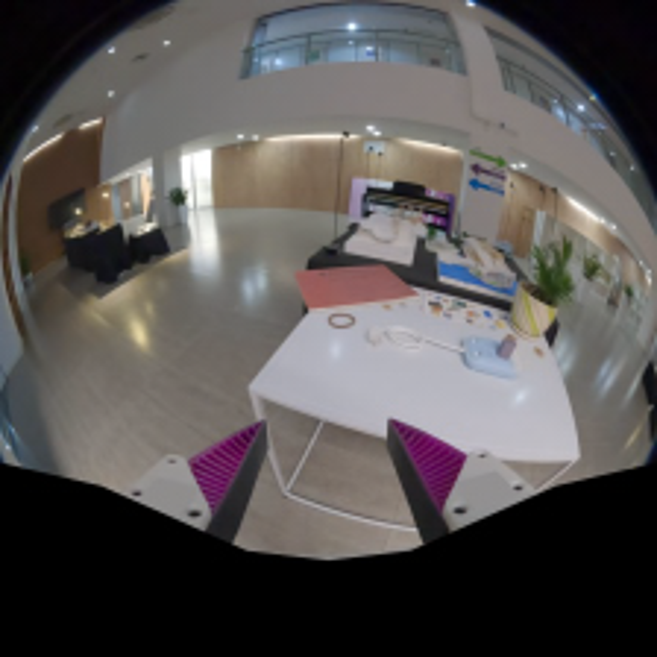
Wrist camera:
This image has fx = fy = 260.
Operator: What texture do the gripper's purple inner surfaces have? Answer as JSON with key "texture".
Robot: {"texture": "ridged"}
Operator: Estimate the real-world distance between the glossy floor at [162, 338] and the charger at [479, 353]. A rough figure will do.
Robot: 2203 millimetres.
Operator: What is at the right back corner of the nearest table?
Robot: It is a green plant in a pale yellowish pot.
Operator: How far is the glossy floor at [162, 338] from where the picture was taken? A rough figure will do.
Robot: 1849 millimetres.
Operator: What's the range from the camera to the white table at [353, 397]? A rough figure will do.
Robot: 490 millimetres.
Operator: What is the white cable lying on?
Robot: The white table
